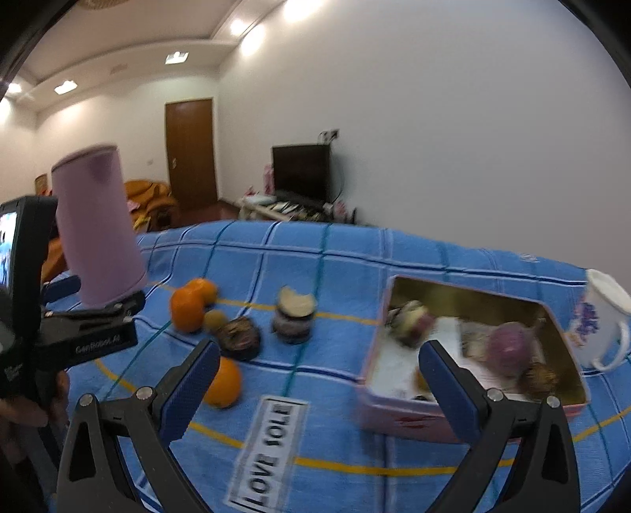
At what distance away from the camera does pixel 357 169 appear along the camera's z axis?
1559 millimetres

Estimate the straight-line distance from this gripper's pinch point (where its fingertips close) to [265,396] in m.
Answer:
0.087

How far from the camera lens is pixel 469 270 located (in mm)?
266

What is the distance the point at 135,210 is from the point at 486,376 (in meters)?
3.869

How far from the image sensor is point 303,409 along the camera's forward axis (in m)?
0.162

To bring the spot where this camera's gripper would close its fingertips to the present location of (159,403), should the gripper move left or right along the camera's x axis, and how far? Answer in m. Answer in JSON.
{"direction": "left", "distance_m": 0.052}

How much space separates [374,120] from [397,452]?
1633mm

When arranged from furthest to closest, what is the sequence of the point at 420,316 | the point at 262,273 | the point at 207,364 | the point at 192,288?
1. the point at 262,273
2. the point at 192,288
3. the point at 420,316
4. the point at 207,364

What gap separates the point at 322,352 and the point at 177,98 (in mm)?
4811

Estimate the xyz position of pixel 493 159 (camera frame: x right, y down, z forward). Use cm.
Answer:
(83.9, -53.6, 83.8)

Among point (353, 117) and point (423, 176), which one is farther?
point (353, 117)

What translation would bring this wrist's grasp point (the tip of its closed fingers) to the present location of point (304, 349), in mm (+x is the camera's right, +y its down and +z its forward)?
(-14, 36, 92)

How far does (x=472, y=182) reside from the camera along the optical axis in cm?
97.8

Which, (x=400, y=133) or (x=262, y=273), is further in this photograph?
(x=400, y=133)

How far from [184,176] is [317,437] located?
15.086 ft

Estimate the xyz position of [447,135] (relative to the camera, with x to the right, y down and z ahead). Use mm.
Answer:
(673, -714, 987)

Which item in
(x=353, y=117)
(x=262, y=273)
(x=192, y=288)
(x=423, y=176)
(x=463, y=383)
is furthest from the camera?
(x=353, y=117)

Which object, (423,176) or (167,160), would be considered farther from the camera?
(167,160)

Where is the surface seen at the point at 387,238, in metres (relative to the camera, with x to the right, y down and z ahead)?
(0.090, -0.044, 0.306)

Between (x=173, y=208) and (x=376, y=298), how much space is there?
3.358 metres

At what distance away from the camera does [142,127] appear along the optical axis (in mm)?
2755

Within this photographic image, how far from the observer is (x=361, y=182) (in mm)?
1574

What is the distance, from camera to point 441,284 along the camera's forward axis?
0.763ft

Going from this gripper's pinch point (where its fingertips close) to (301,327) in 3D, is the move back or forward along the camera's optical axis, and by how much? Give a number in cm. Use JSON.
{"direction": "forward", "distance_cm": 9.2}

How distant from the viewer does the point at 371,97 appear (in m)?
1.244

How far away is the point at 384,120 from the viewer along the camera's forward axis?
1.249m

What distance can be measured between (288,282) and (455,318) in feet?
0.677
